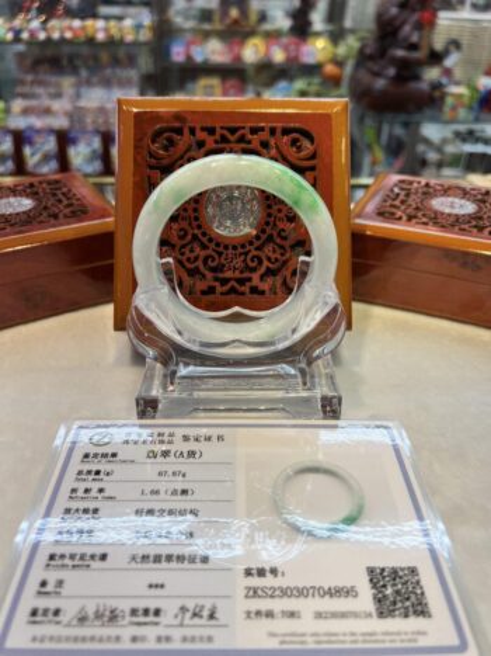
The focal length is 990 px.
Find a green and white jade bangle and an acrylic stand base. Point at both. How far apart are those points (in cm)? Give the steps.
Green and white jade bangle: at (213, 322), depth ≈ 37.7 cm
Acrylic stand base: at (239, 391), depth ≈ 36.5 cm
Offset in the image plane ≈ 2.7 cm
Depth offset = 37.7 − 36.5 = 1.2 cm
Straight-line distance = √(offset in the image plane² + depth offset²) = √(2.7² + 1.2²) = 3.0 cm
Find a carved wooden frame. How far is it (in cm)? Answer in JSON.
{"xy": [232, 124], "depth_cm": 39.6}
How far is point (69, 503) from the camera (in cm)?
32.0
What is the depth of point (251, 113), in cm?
39.6
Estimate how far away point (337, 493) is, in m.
0.33
